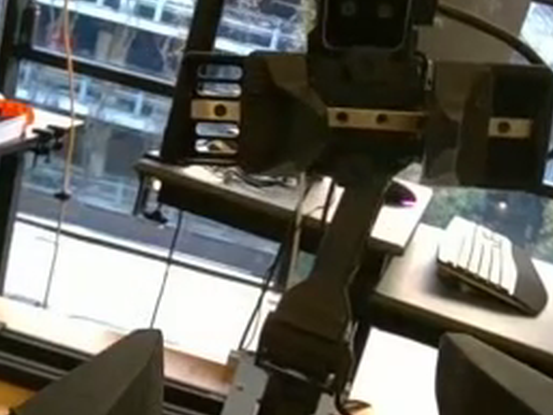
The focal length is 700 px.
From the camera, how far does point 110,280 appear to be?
3.04 metres

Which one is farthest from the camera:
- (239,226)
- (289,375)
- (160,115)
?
(160,115)

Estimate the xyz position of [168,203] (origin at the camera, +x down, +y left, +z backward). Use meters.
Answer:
(-0.006, 0.185, -1.178)

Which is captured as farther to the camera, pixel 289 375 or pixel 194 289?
pixel 194 289

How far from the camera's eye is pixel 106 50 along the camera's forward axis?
3425 millimetres

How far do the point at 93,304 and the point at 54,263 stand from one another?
1.186ft

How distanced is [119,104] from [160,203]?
239.8 cm

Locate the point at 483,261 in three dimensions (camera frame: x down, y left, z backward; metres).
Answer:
(0.099, -0.374, -1.285)

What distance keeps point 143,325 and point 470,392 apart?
2718 millimetres

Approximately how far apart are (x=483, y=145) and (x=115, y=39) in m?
3.28

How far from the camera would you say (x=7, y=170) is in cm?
220.2

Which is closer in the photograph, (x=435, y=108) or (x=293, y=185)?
(x=435, y=108)

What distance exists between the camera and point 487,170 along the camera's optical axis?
380mm

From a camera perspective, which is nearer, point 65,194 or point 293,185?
point 293,185

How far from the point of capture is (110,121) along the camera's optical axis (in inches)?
137.00

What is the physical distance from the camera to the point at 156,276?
10.530 ft

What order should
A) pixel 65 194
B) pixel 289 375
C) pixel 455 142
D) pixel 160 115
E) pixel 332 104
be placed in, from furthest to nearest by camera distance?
pixel 160 115, pixel 65 194, pixel 289 375, pixel 332 104, pixel 455 142

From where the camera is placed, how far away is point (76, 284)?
288.6 centimetres

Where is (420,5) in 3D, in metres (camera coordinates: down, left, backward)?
(-0.106, -0.075, -0.375)

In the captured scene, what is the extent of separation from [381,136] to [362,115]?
0.051 ft

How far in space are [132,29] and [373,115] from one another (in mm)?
3223

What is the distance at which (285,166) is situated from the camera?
36.4cm

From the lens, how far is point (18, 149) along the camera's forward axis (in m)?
2.08
